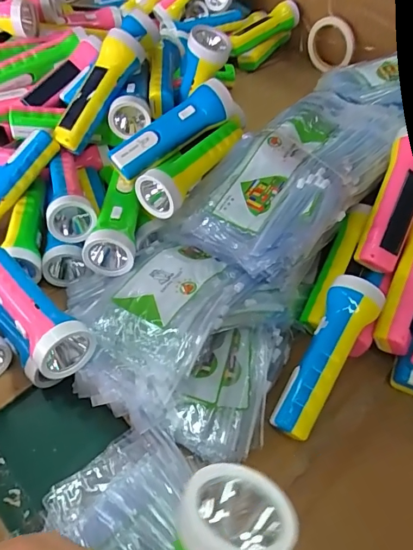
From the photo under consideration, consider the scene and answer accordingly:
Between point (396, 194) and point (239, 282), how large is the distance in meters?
0.197

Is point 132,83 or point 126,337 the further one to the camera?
point 132,83

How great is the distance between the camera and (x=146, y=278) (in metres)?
0.460

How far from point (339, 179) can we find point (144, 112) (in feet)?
0.898

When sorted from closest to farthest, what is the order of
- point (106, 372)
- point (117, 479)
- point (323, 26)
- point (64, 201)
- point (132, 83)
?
1. point (117, 479)
2. point (106, 372)
3. point (64, 201)
4. point (132, 83)
5. point (323, 26)

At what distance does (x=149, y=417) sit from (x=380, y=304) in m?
0.245

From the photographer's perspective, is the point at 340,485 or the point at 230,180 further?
the point at 230,180

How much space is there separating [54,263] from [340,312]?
324 millimetres

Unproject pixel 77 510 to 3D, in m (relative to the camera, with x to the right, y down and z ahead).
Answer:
(-0.105, 0.192, 0.355)

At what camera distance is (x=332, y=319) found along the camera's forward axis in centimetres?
42.1

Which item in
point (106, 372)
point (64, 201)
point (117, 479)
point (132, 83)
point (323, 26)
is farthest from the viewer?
point (323, 26)

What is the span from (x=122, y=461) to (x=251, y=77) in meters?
0.763

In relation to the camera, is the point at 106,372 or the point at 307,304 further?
the point at 307,304

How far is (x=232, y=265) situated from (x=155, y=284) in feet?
0.277

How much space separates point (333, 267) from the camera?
1.590ft

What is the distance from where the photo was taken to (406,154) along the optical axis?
1.544 ft

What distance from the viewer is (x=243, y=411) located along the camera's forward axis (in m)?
0.408

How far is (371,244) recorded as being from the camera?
1.524 ft

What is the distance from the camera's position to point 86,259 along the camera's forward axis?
46.0cm

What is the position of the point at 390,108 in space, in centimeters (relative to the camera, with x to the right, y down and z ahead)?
(22.5, -20.4, 53.4)

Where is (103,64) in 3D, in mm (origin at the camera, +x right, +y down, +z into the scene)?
(-133, -272, 563)

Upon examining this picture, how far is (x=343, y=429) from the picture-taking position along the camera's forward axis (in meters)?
0.435

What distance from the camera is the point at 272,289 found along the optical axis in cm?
45.7
